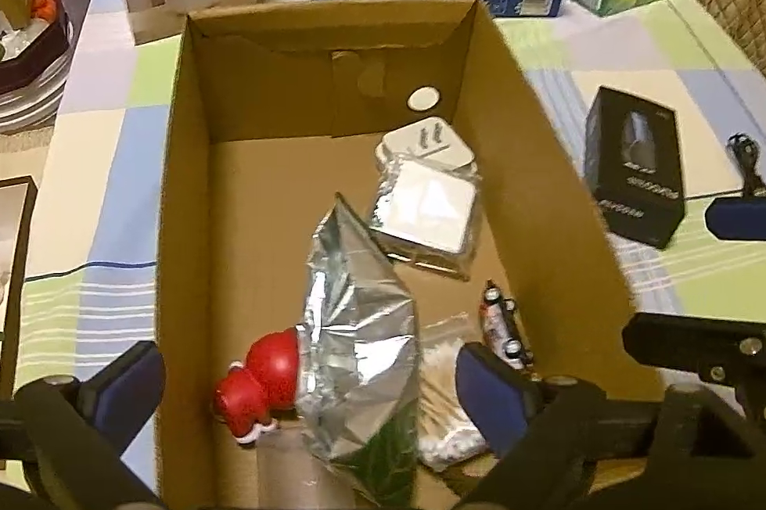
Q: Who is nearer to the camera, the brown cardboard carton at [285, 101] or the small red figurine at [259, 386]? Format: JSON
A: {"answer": "small red figurine"}
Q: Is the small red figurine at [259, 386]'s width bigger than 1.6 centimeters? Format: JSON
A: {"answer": true}
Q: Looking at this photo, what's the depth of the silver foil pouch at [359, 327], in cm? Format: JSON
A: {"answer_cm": 30.4}
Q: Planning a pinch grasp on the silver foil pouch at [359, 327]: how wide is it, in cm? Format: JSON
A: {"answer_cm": 6.1}
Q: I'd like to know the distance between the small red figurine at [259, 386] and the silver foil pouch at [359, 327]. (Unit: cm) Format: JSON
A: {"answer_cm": 6.5}
